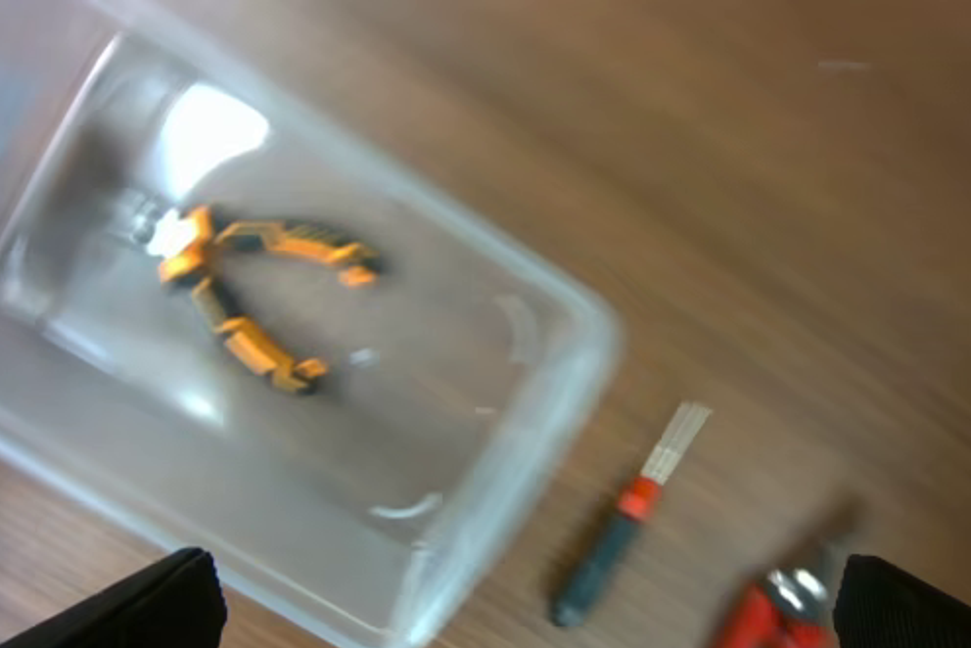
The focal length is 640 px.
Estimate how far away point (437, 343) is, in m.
0.359
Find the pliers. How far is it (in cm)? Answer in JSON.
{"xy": [778, 627], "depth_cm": 36.8}
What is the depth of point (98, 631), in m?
0.068
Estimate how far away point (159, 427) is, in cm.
35.8
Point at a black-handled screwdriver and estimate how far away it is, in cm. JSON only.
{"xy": [578, 596], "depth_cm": 35.5}
